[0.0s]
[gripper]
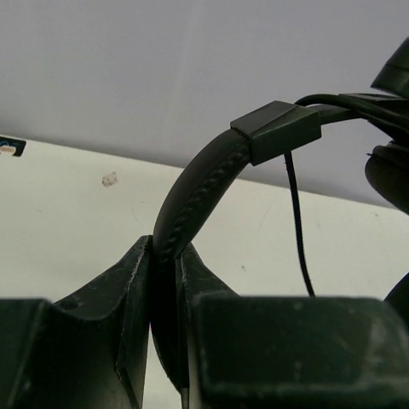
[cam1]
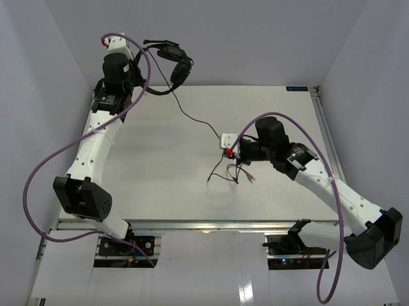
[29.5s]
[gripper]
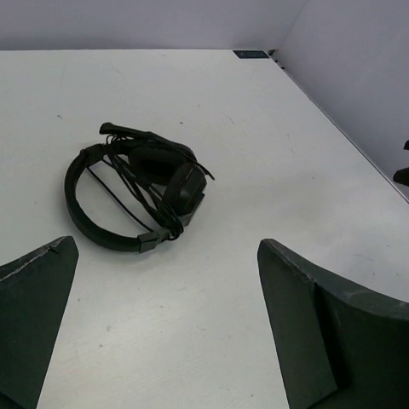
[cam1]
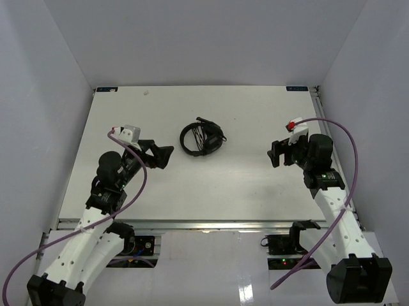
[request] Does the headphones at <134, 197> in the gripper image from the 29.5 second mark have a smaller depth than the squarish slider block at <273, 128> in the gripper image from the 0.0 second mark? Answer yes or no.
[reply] no
